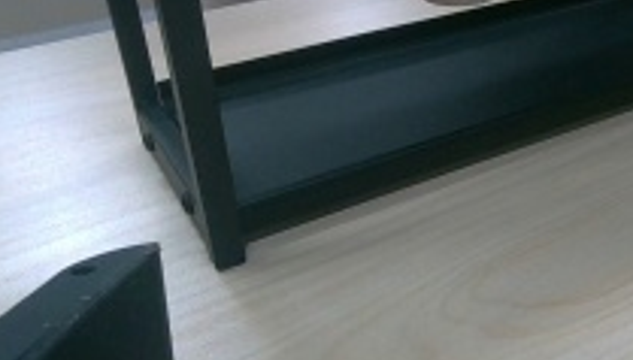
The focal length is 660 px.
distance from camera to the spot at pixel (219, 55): 38.3 centimeters
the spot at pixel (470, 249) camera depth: 20.7 centimeters
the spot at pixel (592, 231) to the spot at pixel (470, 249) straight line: 4.2 centimeters
